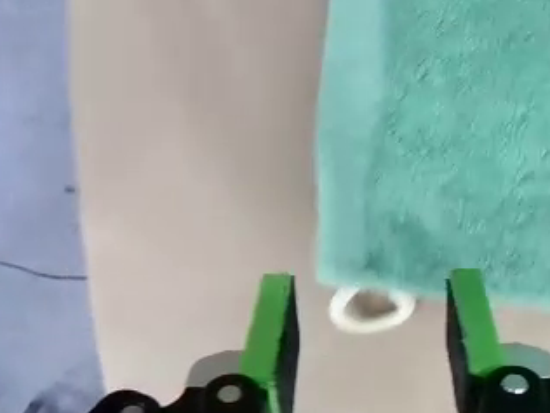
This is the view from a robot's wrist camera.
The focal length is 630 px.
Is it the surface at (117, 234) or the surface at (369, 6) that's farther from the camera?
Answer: the surface at (117, 234)
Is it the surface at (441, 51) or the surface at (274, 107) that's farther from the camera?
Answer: the surface at (274, 107)
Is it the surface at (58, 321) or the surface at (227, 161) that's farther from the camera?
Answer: the surface at (58, 321)
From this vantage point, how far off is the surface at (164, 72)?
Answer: 21.2 centimetres
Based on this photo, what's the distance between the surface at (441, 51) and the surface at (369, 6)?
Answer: 2.5 centimetres
